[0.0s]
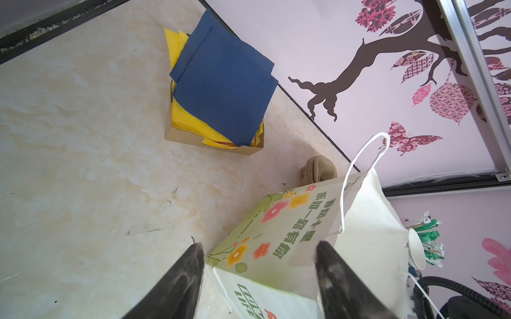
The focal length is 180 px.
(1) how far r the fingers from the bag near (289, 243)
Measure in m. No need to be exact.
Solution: Approximately 0.15 meters.
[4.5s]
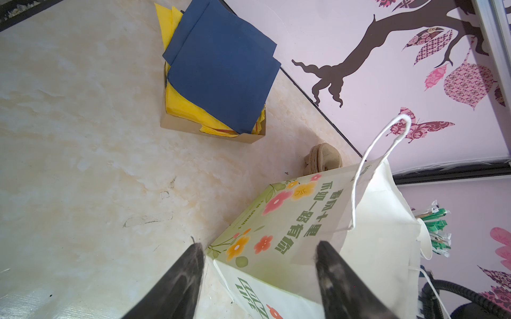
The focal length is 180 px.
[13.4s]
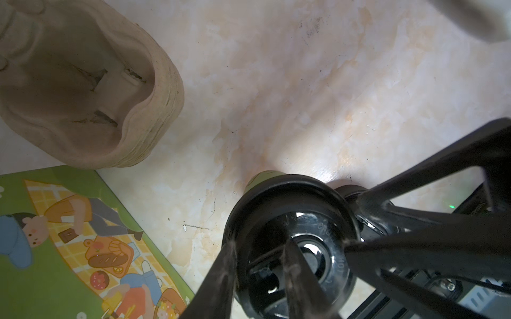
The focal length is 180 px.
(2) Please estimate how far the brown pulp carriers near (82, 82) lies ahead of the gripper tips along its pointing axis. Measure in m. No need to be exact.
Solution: That'd be 0.11 meters.
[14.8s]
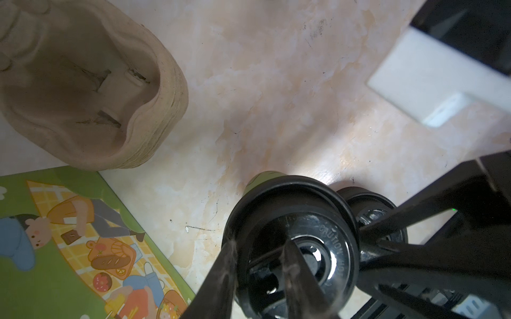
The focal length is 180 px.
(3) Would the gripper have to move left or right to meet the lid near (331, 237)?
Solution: That's right.
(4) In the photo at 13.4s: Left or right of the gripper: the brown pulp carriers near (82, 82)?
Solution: Left!
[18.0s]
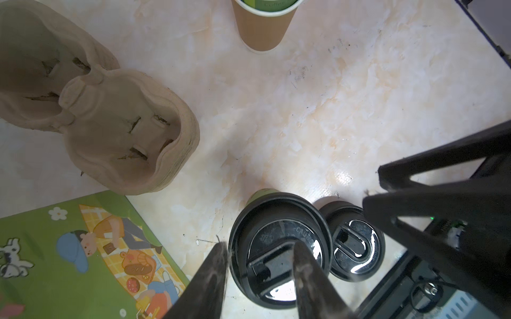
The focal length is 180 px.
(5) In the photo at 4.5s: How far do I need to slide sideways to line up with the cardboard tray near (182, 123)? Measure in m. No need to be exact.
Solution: 0.13 meters to the left or so.
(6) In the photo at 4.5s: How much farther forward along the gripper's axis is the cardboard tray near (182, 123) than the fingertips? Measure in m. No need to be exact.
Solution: The cardboard tray near (182, 123) is 0.25 meters ahead.
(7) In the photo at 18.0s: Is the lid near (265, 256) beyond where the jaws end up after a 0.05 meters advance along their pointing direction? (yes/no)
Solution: No
